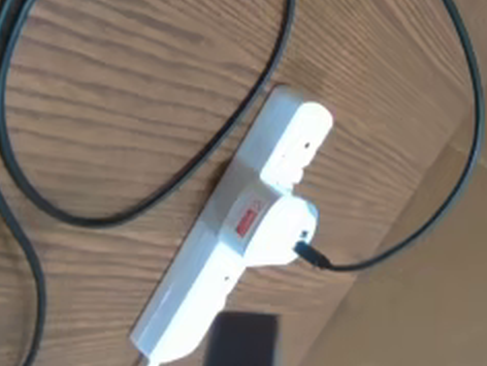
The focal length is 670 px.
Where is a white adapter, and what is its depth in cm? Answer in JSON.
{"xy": [258, 220], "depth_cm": 40.5}
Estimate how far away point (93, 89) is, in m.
0.311
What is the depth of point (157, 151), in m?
0.373
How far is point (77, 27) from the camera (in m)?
0.284
